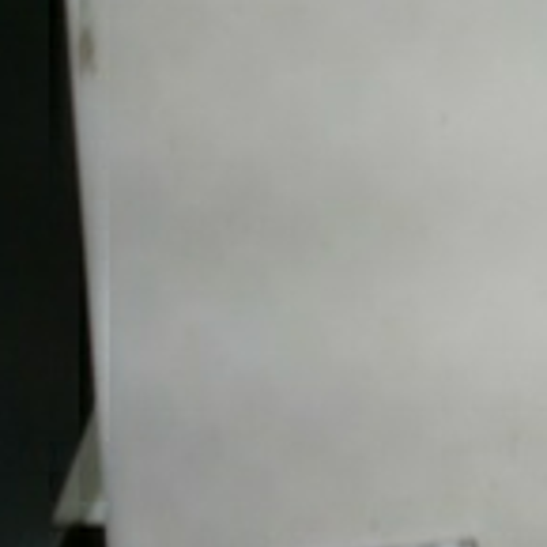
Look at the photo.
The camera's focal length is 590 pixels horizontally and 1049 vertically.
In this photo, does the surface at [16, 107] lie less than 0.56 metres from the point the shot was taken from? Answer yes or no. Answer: Yes.
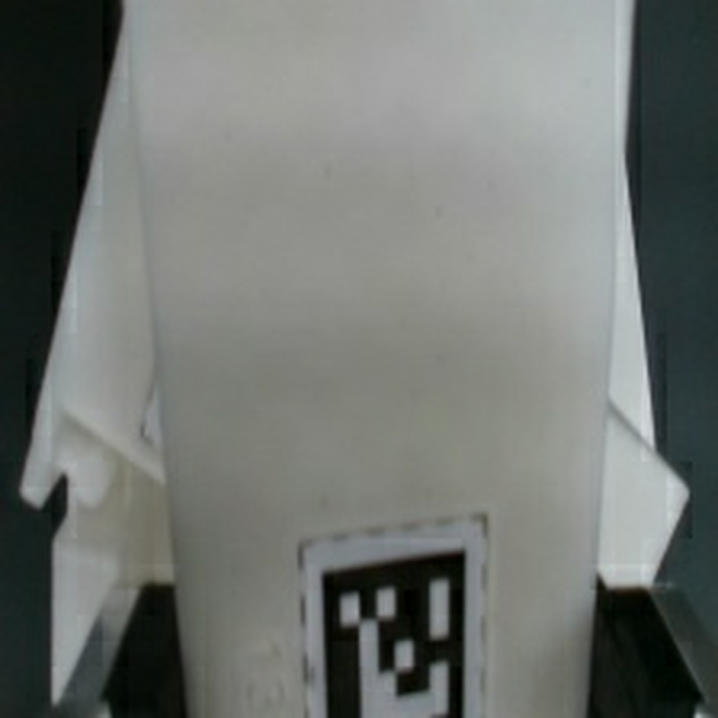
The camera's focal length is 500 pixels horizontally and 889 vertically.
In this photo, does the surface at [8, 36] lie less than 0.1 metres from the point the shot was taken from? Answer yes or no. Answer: No.
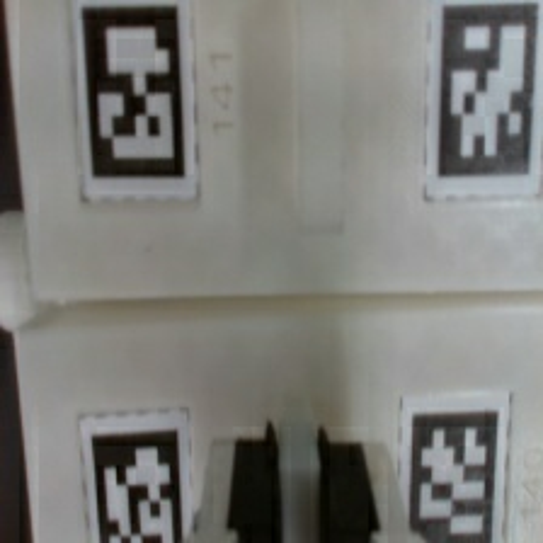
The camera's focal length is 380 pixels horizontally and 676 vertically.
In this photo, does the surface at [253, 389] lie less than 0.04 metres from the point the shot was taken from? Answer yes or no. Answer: No.
